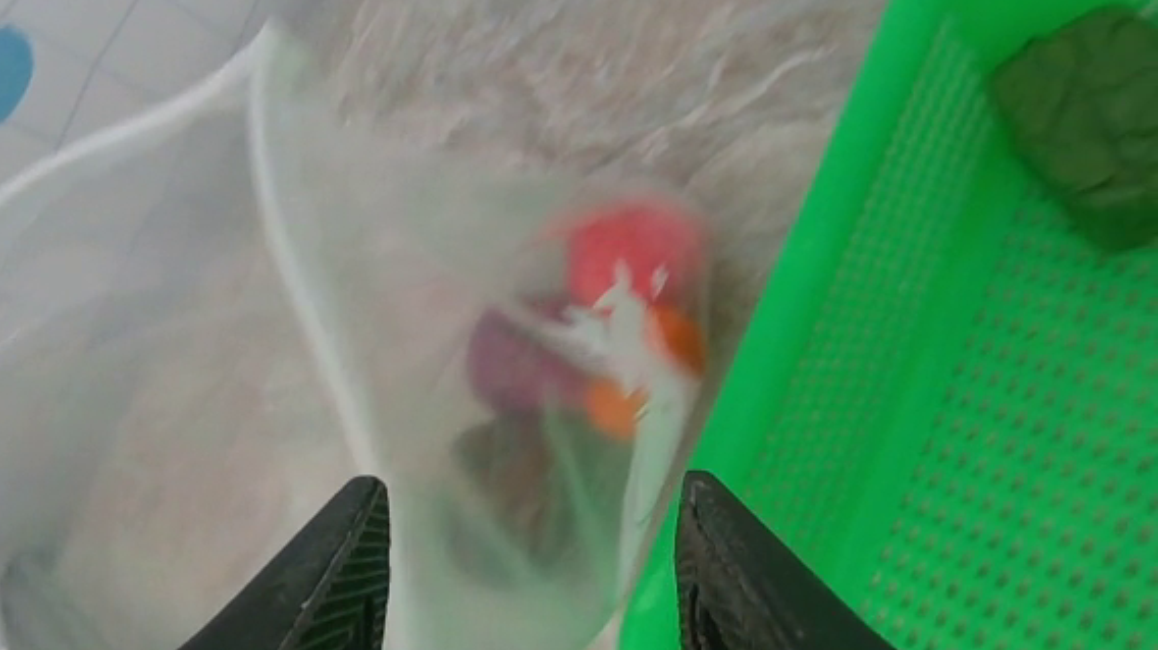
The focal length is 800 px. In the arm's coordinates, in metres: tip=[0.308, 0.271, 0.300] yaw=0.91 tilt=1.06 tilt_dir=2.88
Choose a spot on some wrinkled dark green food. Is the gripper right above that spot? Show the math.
Wrinkled dark green food: at (1073, 96)
Where the gripper would land: (947, 599)
Gap right in the picture ≈ 0.088 m
Gap up in the picture ≈ 0.165 m
Picture right, in the arm's axes = (cos(yaw), sin(yaw)) = (cos(0.91), sin(0.91)) = (0.614, 0.790)
Picture up, in the arm's axes = (-sin(yaw), cos(yaw)) = (-0.790, 0.614)
Move = gap right × picture right + gap up × picture up = 0.088 × (0.614, 0.790) + 0.165 × (-0.790, 0.614) = (-0.076, 0.171) m
Target = tip + move = (0.308, 0.271) + (-0.076, 0.171) = (0.232, 0.442) m
Length of the move = √((-0.076)² + 0.171²) = 0.187 m
Lined up (within 0.02 m)? 0.187 ≥ 0.02, so no
